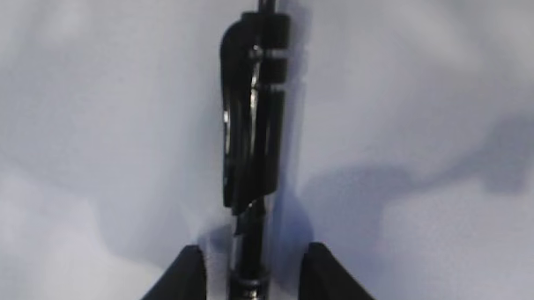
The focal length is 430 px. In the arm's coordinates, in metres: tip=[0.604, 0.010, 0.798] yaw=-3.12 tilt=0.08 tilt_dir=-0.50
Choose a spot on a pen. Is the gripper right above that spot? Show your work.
Pen: pixel (250, 174)
Spot straight below the gripper: (249, 256)
Error right in the picture ≈ 0.001 m
Error up in the picture ≈ 0.026 m
Picture right, in the arm's axes = (cos(yaw), sin(yaw)) = (cos(-3.12), sin(-3.12)) = (-1.000, -0.022)
Picture up, in the arm's axes = (-sin(yaw), cos(yaw)) = (0.022, -1.000)
Move = error right · picture right + error up · picture up = 0.001 · (-1.000, -0.022) + 0.026 · (0.022, -1.000) = (0.000, -0.026) m
Goal = tip + move = (0.604, 0.010) + (0.000, -0.026) = (0.604, -0.016) m
Length of the move = √(0.000² + (-0.026)²) = 0.026 m
Lined up (within 0.02 m)? 0.026 ≥ 0.02, so no
